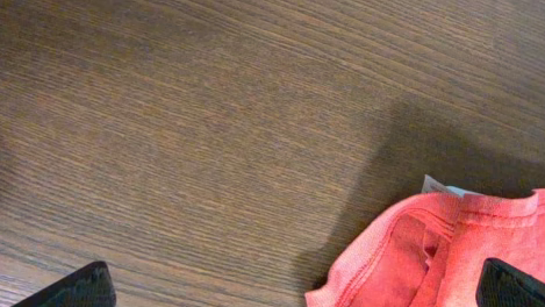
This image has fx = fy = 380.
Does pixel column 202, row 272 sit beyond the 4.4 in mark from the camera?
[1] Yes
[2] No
1
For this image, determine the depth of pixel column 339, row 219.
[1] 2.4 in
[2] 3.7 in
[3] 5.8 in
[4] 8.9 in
4
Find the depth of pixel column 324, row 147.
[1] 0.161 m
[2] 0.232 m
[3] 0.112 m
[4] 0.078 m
2
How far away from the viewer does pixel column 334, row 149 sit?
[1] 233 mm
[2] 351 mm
1
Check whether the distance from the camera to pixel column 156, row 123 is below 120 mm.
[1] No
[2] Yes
1
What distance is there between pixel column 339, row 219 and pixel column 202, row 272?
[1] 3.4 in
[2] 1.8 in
1
